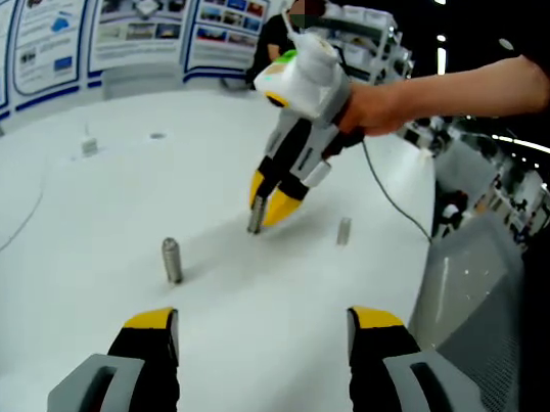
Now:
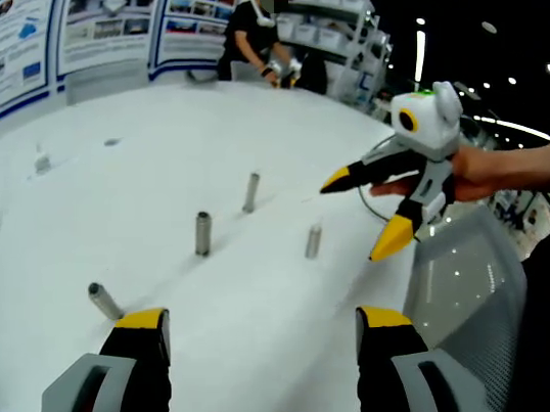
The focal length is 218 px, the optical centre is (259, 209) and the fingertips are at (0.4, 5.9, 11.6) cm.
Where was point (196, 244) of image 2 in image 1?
[249, 223]
